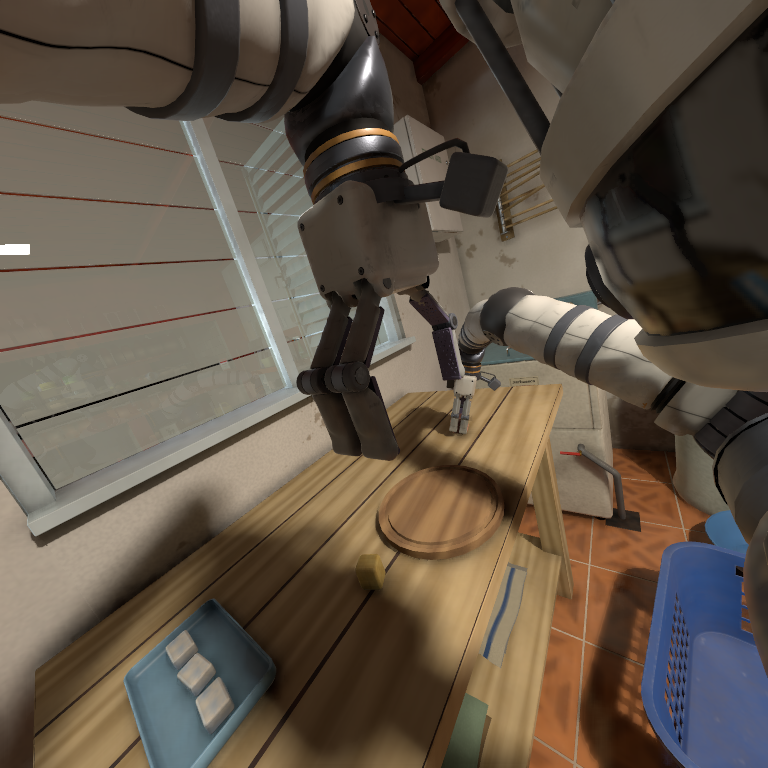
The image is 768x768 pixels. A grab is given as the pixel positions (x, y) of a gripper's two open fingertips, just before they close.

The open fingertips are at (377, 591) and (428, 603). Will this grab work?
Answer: No

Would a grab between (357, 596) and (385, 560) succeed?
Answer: Yes

